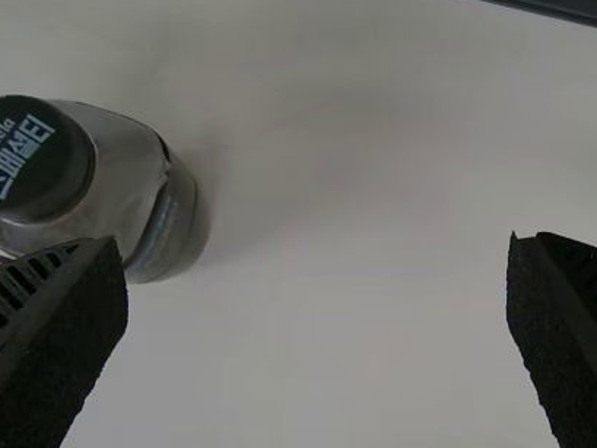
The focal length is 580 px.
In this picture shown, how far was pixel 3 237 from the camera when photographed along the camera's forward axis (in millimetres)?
219

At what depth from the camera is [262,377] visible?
1.083 feet

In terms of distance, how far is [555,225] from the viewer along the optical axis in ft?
1.107

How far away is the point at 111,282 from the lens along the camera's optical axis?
4.59 inches

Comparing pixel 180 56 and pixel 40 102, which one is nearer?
pixel 40 102

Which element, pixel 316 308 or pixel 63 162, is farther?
pixel 316 308

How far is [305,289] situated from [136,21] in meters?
0.198

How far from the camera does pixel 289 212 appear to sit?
34.5 centimetres

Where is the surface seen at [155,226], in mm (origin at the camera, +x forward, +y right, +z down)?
(240, -57, 1)

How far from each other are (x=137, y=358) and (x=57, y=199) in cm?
16.8

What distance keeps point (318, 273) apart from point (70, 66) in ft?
0.651

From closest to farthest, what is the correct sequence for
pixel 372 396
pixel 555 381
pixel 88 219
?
pixel 555 381
pixel 88 219
pixel 372 396

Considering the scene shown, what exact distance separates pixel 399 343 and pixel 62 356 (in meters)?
0.259

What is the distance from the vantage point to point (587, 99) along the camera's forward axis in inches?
13.74

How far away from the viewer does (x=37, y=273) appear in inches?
4.12

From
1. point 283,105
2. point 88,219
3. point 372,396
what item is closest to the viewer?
point 88,219

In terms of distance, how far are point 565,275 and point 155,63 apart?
0.318 meters

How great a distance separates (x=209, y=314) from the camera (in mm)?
337

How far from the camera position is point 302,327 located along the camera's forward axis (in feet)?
1.094

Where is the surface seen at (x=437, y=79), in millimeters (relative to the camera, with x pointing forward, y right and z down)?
(355, 88, -91)

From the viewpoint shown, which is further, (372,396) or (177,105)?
(177,105)

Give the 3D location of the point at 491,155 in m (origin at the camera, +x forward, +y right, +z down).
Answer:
(0.346, 0.120, -0.043)

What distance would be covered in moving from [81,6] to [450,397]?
1.076 feet
